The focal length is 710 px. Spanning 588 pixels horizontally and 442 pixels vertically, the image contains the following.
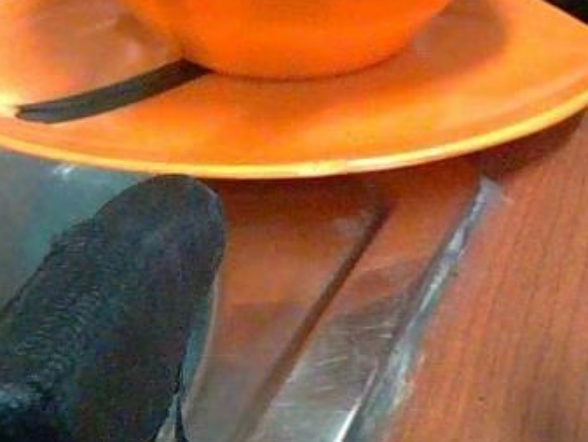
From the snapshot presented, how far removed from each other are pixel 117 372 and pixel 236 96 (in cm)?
16.7

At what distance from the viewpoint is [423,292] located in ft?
0.534

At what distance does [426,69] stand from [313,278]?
0.104 meters

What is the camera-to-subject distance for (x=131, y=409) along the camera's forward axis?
7.5cm

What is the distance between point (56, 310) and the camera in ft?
0.230

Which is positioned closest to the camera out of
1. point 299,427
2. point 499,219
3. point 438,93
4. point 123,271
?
point 123,271

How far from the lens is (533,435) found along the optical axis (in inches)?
5.35

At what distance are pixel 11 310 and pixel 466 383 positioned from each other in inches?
3.99

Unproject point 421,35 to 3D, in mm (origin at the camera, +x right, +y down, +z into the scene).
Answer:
(48, -71, 260)

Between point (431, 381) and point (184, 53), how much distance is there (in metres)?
0.144

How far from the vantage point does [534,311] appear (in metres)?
0.160

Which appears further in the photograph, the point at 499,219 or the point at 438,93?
the point at 438,93

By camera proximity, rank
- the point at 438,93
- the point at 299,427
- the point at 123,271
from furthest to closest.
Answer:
the point at 438,93
the point at 299,427
the point at 123,271

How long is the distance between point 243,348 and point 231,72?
110 mm

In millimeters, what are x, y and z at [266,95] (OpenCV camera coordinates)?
(-9, -41, 230)

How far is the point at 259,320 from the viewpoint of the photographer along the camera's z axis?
164mm

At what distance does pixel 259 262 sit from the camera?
0.591ft

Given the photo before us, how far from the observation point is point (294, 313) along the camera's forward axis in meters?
0.164

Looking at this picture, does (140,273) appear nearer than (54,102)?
Yes

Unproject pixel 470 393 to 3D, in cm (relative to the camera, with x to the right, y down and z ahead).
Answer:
(3.6, 3.5, 14.5)

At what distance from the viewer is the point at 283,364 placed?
15.2 centimetres

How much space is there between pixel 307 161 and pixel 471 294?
0.051 meters

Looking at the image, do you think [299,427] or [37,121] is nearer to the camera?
[299,427]
